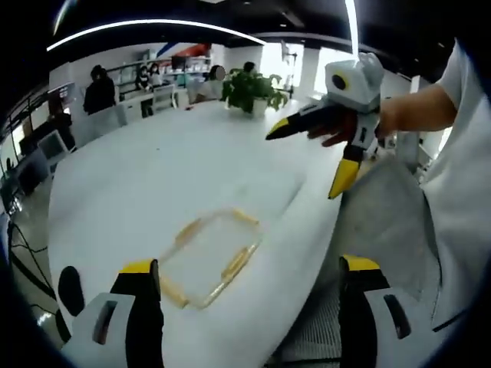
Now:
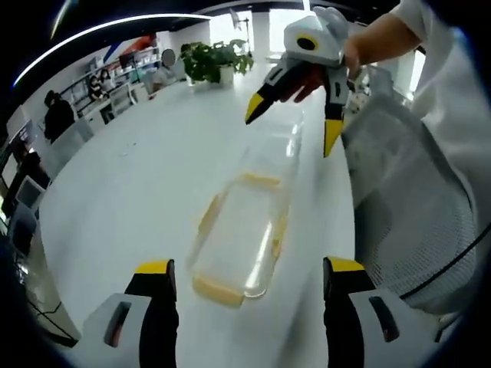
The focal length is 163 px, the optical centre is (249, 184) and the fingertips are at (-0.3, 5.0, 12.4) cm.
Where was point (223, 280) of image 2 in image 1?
[178, 286]
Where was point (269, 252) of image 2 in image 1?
[223, 277]
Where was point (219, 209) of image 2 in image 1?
[198, 231]
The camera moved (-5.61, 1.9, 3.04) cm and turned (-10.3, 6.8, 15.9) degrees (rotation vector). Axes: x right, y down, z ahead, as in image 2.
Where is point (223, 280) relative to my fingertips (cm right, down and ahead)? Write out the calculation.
Match in image 1: (178, 286)
Lens distortion: too large to triangulate
Depth by eye ≈ 17.5 cm
Right of the camera ≈ -3.2 cm
Down from the camera ≈ 11.9 cm
From the fingertips = (right, down, depth) - fingertips = (-3.2, 11.9, 17.5) - (-0.3, 5.0, 12.4) = (-2.9, 6.9, 5.1) cm
Is that point where the fingertips would close? no
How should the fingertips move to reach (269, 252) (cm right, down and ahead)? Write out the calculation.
Match in image 1: (223, 277)
Lens distortion: large, but it has little effect on this depth
Corrected for the turn = (223, 277) rotated by (10.3, -6.8, -15.9) degrees = (227, 249)
Parallax in x = 227 - 269 = -42 px
Pixels from centre = 227 - 249 = -22 px
Depth = (focal length * move right - pixels from centre * move ahead) / parallax = (163 * (-5.61) - (-22) * 3.04) / (-42) = (-914.43 - (-66.88)) / (-42) = -847.55 / (-42) = 20.2 cm
Right of the camera ≈ 2.7 cm
Down from the camera ≈ 9.1 cm
From the fingertips = (right, down, depth) - fingertips = (2.7, 9.1, 20.2) - (-0.3, 5.0, 12.4) = (3.0, 4.1, 7.8) cm
Is that point where the fingertips would close? no
